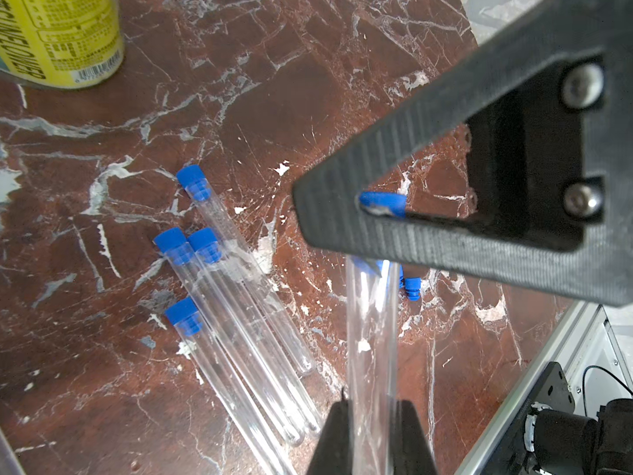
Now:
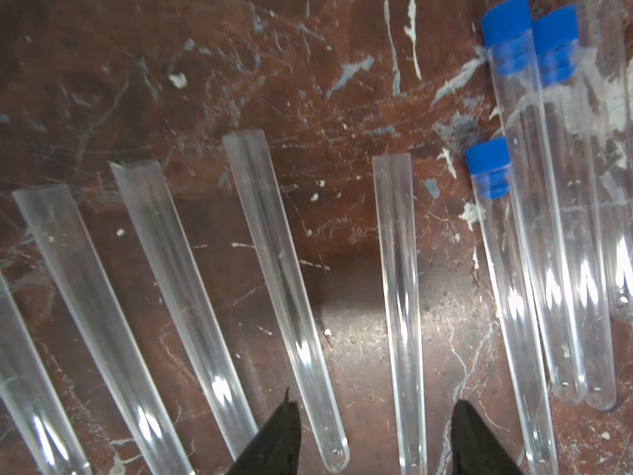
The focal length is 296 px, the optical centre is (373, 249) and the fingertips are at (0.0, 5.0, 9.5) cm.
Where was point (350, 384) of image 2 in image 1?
out of view
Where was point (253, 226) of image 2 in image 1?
out of view
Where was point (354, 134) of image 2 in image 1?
[67, 326]
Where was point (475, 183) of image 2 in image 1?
[178, 329]
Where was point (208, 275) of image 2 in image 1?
out of view
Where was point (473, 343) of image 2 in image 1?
[218, 440]
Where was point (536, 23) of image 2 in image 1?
[189, 238]
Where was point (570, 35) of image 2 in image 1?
[212, 239]
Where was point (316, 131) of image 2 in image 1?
[24, 334]
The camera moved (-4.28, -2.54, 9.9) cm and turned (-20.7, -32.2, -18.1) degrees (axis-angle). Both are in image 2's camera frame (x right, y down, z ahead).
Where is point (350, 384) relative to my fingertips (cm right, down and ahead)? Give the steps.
Same point in image 1: out of view, so can't triangulate
Estimated depth ≈ 14.4 cm
Right of the camera ≈ -1.1 cm
Down from the camera ≈ 6.1 cm
From the fingertips = (right, down, depth) - fingertips = (-1.1, 6.1, 14.4) - (0.0, 5.0, 9.5) = (-1.1, 1.1, 4.9) cm
Between the fingers? no
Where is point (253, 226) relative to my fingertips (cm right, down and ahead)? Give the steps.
Same point in image 1: out of view, so can't triangulate
Estimated depth ≈ 12.6 cm
Right of the camera = (x - centre x) * depth / focal length = (253 - 373) * 12.6 / 296 = -5.1 cm
Down from the camera = (y - centre y) * depth / focal length = (226 - 249) * 12.6 / 296 = -1.0 cm
From the fingertips = (right, down, depth) - fingertips = (-5.1, -1.0, 12.6) - (0.0, 5.0, 9.5) = (-5.1, -6.0, 3.1) cm
Between the fingers? no
